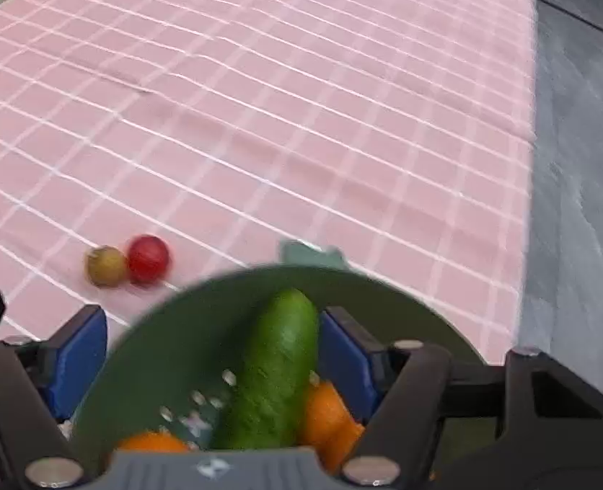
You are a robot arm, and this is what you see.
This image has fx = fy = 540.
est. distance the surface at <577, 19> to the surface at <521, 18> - 153 centimetres
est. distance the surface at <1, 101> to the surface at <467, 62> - 49 centimetres
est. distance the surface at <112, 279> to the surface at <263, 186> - 14 centimetres
